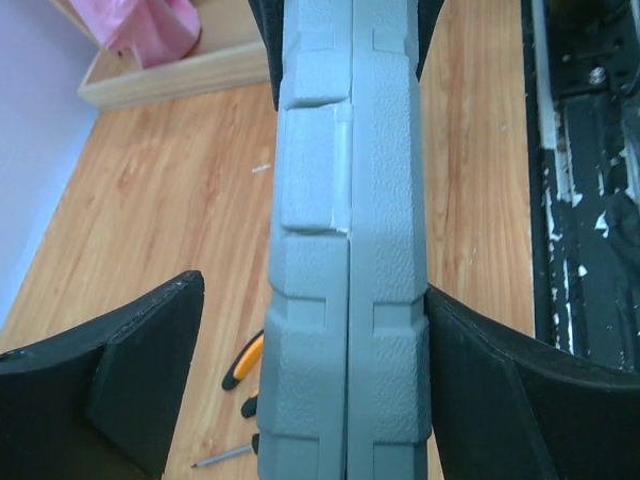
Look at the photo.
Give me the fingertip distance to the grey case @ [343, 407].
Roughly 0.051 m.
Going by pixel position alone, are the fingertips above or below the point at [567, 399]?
The fingertips appear above the point at [567, 399] in the image.
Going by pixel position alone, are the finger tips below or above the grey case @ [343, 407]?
The finger tips appear above the grey case @ [343, 407] in the picture.
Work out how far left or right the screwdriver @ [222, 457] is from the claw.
From here, 0.075 m left.
